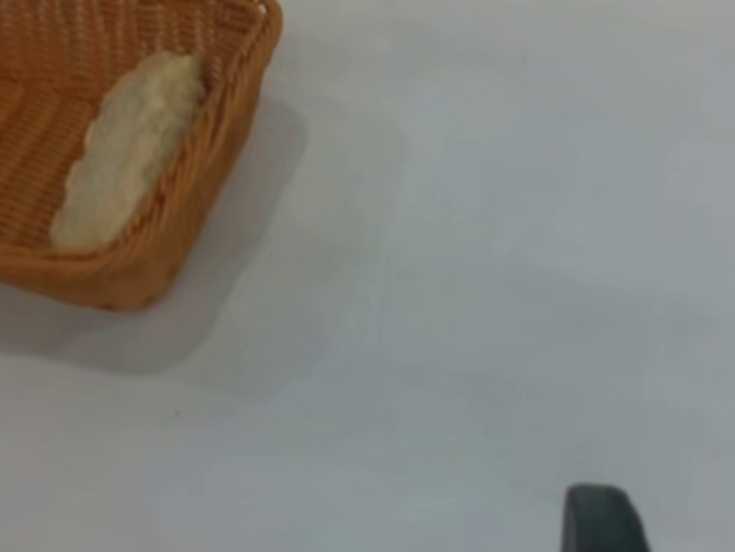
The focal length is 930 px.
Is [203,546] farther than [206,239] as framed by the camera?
No

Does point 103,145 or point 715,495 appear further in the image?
point 103,145

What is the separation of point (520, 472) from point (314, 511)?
0.10 meters

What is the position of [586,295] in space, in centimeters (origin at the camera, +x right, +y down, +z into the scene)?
(11.8, 1.1, 49.9)

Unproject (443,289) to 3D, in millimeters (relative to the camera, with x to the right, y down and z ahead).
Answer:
(41, 7, 505)

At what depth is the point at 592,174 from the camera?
54.6 centimetres

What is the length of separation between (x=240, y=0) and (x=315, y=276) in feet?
0.50

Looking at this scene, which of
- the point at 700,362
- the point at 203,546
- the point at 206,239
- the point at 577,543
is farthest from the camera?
the point at 206,239

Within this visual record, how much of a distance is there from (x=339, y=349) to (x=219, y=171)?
11.6 centimetres

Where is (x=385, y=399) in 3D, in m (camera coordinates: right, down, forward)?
(0.009, 0.062, 0.470)

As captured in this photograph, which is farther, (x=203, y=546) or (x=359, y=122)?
(x=359, y=122)

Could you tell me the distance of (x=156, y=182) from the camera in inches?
17.21

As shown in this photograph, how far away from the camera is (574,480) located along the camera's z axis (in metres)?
0.44

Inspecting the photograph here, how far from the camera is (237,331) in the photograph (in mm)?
496

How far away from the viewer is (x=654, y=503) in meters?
0.43

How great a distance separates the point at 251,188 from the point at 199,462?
0.17 meters

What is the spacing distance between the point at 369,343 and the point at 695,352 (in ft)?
0.55

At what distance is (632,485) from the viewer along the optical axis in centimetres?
43.9

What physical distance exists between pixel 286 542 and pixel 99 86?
0.31 meters

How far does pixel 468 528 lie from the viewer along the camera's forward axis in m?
0.43

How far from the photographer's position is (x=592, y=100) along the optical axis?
57.8 centimetres

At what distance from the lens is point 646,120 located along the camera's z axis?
22.34 inches

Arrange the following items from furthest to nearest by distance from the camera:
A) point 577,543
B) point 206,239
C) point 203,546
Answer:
1. point 206,239
2. point 203,546
3. point 577,543
